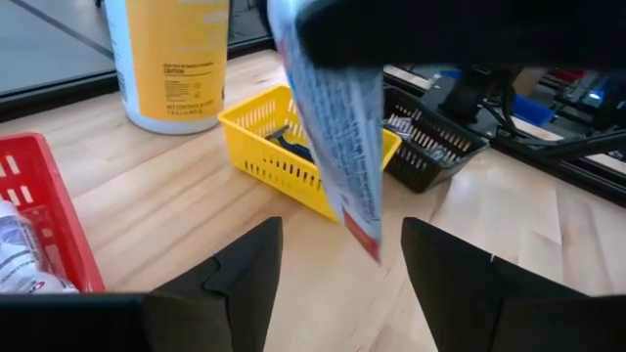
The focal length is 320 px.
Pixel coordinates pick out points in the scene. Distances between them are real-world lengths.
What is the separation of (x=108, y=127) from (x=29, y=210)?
0.127 m

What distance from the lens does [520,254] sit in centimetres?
31.6

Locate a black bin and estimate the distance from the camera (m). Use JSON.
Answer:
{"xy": [430, 137], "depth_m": 0.420}

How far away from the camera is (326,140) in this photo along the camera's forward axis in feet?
0.281

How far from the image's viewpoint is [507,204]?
380 millimetres

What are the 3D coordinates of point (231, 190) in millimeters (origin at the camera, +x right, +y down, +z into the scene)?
(-79, 10, 297)

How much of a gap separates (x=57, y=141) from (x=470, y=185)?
1.478 ft

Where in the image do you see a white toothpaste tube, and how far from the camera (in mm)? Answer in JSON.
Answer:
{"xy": [337, 128], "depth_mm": 82}

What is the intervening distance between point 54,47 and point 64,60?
22.6 centimetres

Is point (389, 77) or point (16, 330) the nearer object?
point (16, 330)

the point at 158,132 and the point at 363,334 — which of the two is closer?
the point at 363,334

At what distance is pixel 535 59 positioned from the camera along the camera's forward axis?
74mm

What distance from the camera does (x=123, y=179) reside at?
10.92 inches

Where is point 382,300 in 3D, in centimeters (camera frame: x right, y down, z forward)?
(5.2, 9.4, 24.3)

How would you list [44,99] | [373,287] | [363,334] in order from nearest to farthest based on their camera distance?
[363,334] → [373,287] → [44,99]

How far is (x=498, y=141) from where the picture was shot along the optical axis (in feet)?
1.582

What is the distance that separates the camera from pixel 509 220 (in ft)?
1.169

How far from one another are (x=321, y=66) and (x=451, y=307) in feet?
0.209

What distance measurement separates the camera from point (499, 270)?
0.218 feet
